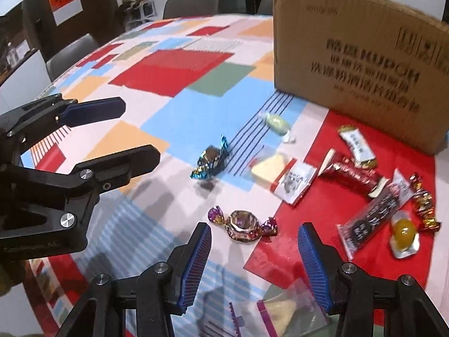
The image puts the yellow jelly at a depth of 139 mm.
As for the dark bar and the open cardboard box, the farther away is the open cardboard box.
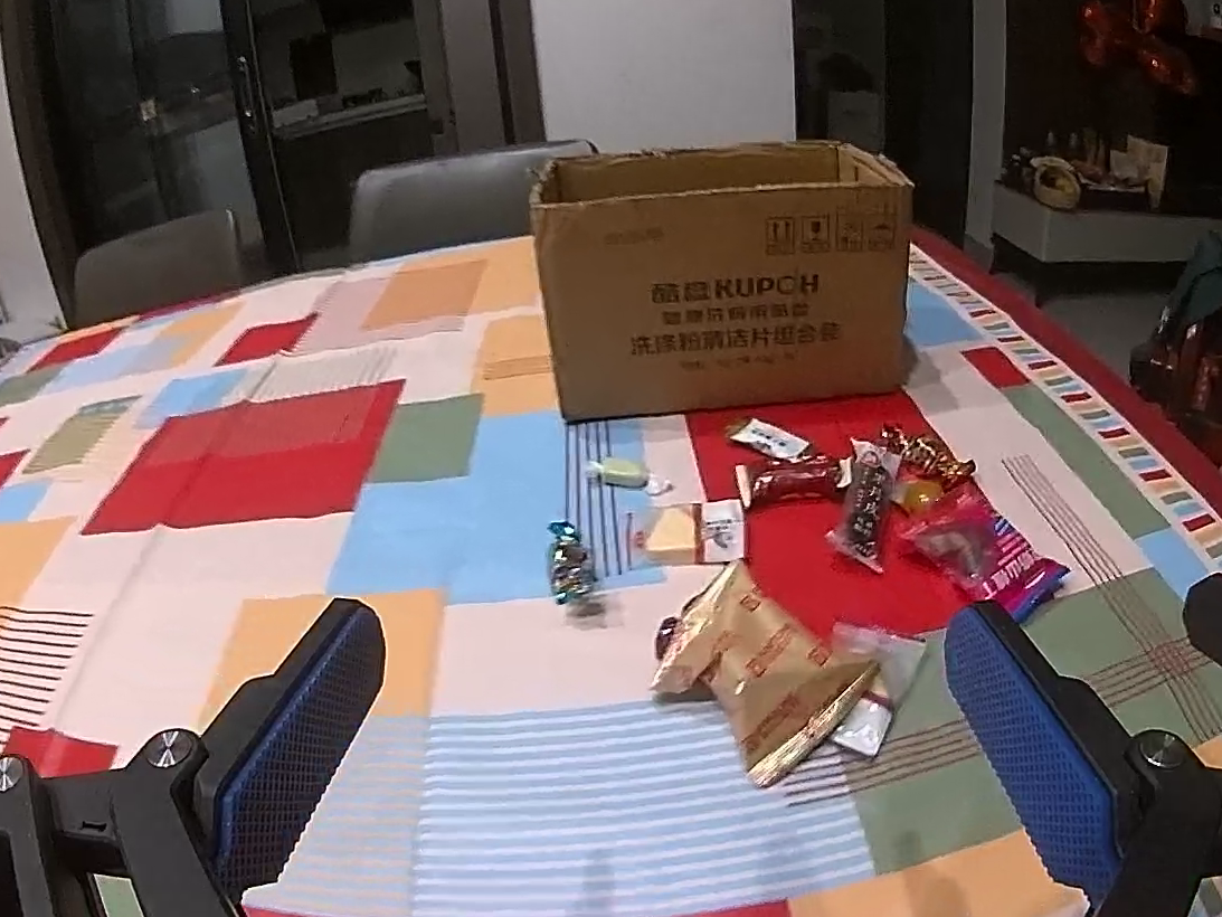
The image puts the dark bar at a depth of 342 mm.
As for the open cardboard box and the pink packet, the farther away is the open cardboard box.
